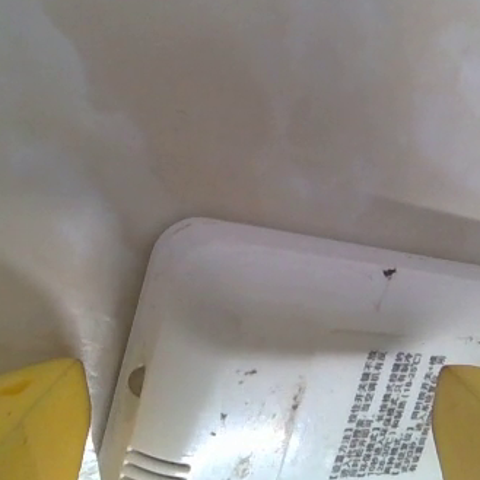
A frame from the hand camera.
what's the side-to-side gap from the fingers to the label near (x=385, y=435)
Options: 23 millimeters to the right | 23 millimeters to the left
=> 23 millimeters to the right
Robot, how far up or down in your own frame do you need to shift to line up with the label near (x=385, y=435)? [millimeters] Roughly is fine.
=> 16 millimeters down
